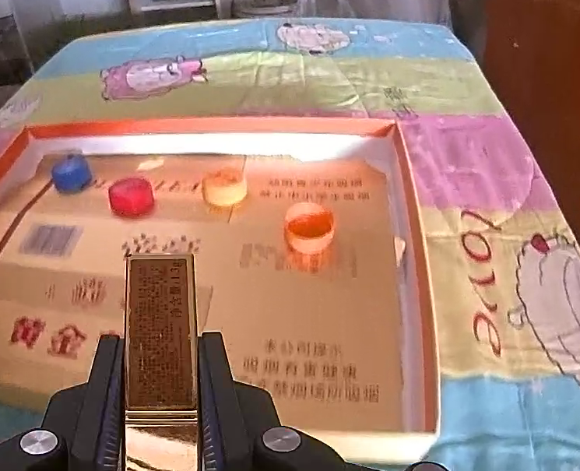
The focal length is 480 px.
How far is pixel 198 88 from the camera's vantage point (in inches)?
17.92

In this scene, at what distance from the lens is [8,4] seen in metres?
1.501

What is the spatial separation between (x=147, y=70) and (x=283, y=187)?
0.272 metres

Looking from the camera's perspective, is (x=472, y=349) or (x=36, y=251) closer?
(x=472, y=349)

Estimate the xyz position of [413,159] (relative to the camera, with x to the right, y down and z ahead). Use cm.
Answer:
(9.6, -5.6, 35.9)

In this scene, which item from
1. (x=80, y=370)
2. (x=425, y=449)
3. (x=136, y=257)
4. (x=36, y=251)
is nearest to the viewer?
(x=136, y=257)

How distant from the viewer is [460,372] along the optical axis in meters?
0.229

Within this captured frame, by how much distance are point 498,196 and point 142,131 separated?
273 mm

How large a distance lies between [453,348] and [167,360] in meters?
0.178

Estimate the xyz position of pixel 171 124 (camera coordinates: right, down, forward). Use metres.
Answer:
(-0.087, -0.084, 0.347)

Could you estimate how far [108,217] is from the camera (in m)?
0.304

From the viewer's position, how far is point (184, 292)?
0.391 feet

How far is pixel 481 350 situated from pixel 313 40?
0.421 metres

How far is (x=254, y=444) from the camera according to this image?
3.05 inches

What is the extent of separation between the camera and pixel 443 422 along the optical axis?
0.210 meters

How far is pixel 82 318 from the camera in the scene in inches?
9.71

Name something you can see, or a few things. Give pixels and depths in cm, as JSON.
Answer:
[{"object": "gold rectangular lighter", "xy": [159, 353], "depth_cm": 10.8}, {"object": "cartoon-print tablecloth", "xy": [522, 314], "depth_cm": 25.4}]

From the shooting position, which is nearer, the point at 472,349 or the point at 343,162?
the point at 472,349
